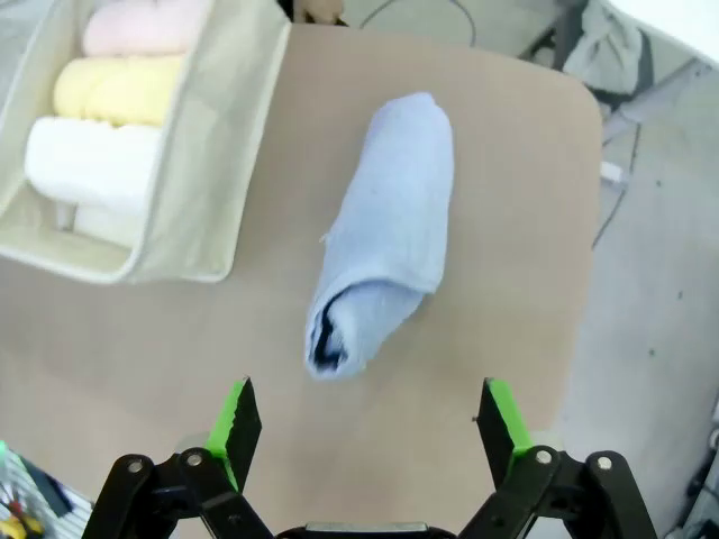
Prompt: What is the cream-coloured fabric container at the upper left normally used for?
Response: Storing and organising household items

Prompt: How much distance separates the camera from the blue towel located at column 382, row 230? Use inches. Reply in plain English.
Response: The blue towel located at column 382, row 230 sits 8.0 inches from the camera.

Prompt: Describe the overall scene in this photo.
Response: A rolled light blue cloth lies on a tan tabletop, with a cream fabric bin holding pink, yellow and white rolled cloths at the upper left. Two black gripper fingers with bright green parts reach in from the bottom edge. A pale floor with some cables and other clutter is visible beyond the table.

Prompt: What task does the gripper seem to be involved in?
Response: Putting rolled towels into a bin

